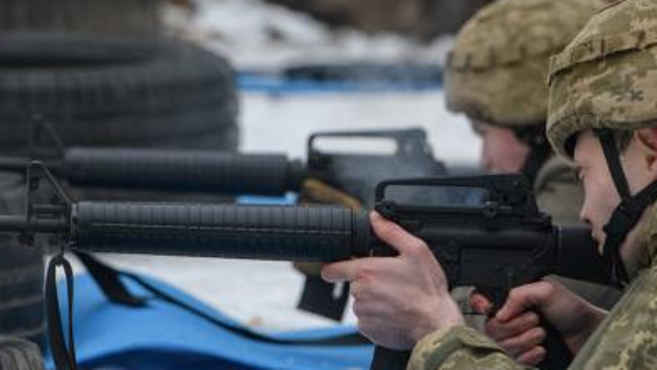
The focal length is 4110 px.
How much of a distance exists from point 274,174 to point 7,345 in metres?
4.68

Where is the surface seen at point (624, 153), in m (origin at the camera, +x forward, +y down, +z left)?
(6.43, -0.05, -0.46)

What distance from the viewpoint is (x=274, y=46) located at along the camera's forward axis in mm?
27544

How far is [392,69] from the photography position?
74.4ft

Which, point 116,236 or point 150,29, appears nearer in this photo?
point 116,236

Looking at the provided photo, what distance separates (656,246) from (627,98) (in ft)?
0.80

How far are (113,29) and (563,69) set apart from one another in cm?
1282

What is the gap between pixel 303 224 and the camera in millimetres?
7359

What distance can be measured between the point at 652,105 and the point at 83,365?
14.6 ft

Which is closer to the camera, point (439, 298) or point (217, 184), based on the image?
point (439, 298)

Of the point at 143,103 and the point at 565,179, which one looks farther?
the point at 143,103

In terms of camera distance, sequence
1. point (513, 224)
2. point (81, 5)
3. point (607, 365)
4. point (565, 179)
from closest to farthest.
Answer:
1. point (607, 365)
2. point (513, 224)
3. point (565, 179)
4. point (81, 5)

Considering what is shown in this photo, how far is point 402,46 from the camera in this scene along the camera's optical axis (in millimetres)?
27288

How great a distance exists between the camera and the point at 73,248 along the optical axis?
7.45 meters

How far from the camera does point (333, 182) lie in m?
11.5

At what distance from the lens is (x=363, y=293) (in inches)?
275

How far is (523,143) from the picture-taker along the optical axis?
10.4 meters

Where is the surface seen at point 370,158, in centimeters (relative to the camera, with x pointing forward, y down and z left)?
(1157, -7, -12)

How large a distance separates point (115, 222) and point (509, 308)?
72cm

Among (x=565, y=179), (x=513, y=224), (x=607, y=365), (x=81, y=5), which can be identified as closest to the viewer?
(x=607, y=365)

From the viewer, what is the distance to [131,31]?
63.7 feet

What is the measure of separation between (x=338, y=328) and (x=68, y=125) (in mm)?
2783

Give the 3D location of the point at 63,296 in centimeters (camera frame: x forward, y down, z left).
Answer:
(1199, 33, 78)
